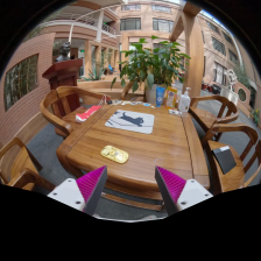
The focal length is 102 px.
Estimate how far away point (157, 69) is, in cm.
106.4
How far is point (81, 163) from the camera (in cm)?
34.8
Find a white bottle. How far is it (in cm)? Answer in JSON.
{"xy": [183, 103], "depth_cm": 68.4}
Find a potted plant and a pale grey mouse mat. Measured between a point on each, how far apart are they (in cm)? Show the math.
Potted plant: pixel (151, 58), depth ~ 95.3 cm
Pale grey mouse mat: pixel (124, 125), depth ~ 55.6 cm
Difference across the image ~ 85.2 cm
Depth difference = 95.3 - 55.6 = 39.7 cm
Distance = sqrt(difference across the image**2 + depth difference**2) = sqrt(85.2**2 + 39.7**2) = 94.0 cm
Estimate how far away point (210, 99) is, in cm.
116.3
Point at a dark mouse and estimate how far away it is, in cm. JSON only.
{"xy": [135, 119], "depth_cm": 60.6}
